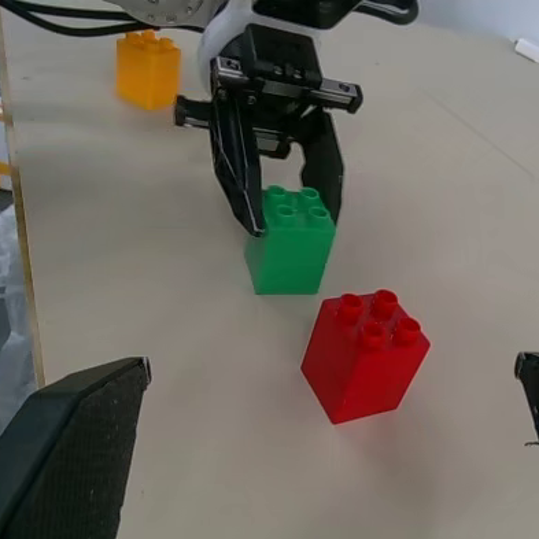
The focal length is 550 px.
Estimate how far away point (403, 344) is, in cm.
19.3
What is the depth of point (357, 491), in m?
0.189
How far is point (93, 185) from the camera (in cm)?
28.9
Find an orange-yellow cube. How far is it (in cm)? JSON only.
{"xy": [150, 67], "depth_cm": 35.3}
